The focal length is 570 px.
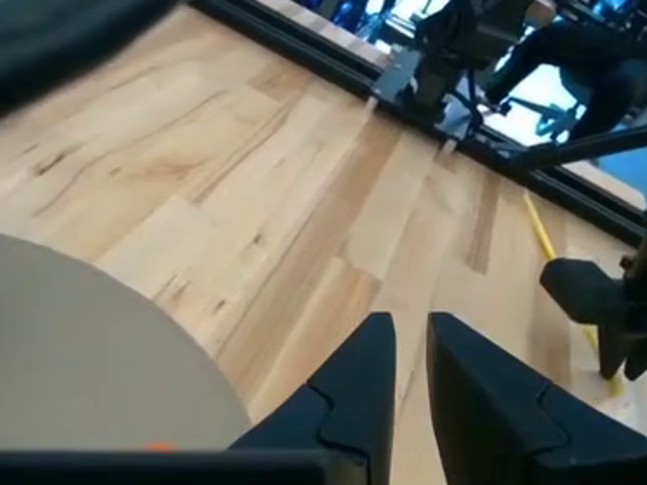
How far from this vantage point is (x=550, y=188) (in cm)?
68.5

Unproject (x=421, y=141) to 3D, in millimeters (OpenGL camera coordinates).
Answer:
(119, 122, -675)

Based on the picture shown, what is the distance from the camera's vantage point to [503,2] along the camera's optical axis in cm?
57.5

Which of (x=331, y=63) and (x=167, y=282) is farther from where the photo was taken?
(x=331, y=63)

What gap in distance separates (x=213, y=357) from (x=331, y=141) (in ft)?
1.021

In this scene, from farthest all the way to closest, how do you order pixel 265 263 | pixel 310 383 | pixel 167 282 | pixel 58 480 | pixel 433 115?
pixel 433 115 > pixel 265 263 > pixel 167 282 > pixel 310 383 > pixel 58 480

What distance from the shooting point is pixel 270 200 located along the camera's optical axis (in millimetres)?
486

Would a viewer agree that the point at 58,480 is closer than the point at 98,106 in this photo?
Yes

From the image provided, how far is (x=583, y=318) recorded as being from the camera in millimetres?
408

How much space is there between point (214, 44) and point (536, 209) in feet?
1.387

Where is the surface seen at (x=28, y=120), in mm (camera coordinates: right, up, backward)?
(-226, 94, -448)

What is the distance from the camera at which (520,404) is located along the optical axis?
2.64 inches

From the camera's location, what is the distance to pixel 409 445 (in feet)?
1.160

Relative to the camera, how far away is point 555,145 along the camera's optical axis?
26.74 inches

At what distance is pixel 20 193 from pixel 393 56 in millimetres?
536

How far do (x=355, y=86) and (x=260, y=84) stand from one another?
0.435ft

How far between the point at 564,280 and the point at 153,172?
0.332 meters

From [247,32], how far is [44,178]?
1.258 ft

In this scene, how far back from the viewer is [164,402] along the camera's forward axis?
31.8 cm

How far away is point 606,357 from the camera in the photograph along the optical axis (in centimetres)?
45.8

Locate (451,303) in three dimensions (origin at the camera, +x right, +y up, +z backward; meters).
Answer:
(0.109, -0.052, -0.473)

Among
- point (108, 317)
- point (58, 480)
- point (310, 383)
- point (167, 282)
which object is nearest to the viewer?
point (58, 480)

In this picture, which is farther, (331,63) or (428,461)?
(331,63)
